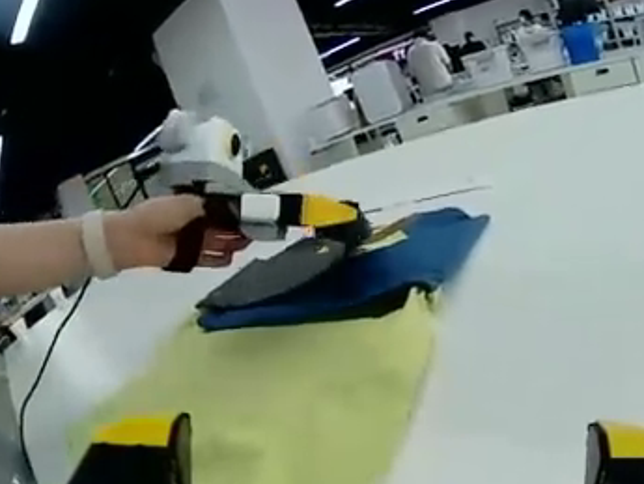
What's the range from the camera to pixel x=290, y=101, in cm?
314.1 centimetres
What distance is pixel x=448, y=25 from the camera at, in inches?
214.5 inches
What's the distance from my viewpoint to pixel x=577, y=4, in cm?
399.6 centimetres
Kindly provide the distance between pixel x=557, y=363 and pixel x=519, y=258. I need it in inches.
5.1 inches
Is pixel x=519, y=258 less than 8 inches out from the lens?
Nope
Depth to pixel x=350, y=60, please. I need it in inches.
217.1 inches
